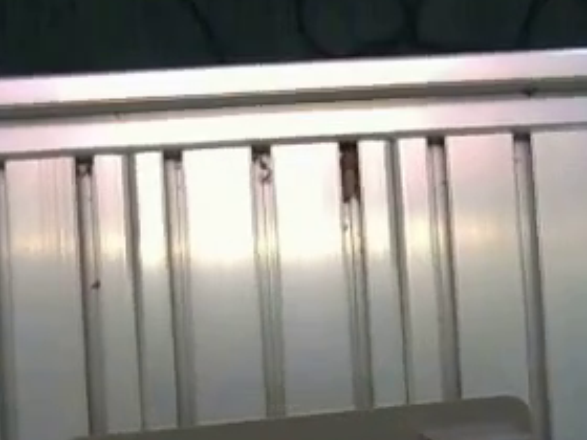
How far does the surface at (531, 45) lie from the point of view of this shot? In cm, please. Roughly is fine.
127 cm, roughly.
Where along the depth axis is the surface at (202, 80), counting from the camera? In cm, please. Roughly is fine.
Approximately 39 cm.
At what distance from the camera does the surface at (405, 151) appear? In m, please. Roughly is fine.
Its depth is about 0.38 m.
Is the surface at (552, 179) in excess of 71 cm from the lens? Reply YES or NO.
NO.
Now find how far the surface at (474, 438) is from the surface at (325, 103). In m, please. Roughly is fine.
Just about 0.16 m.
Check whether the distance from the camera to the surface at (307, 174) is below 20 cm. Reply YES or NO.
NO.
